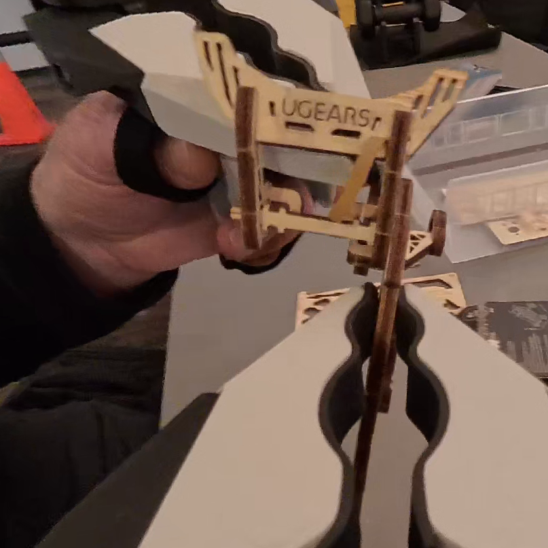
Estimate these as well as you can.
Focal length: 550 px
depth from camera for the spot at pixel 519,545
The z-distance from the camera to the spot at pixel 519,545 is 0.06 m.
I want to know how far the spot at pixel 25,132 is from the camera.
The distance from the camera to the spot at pixel 25,132 is 3.67 m.
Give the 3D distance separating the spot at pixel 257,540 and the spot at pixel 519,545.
The actual distance between the spot at pixel 257,540 and the spot at pixel 519,545 is close to 0.03 m.
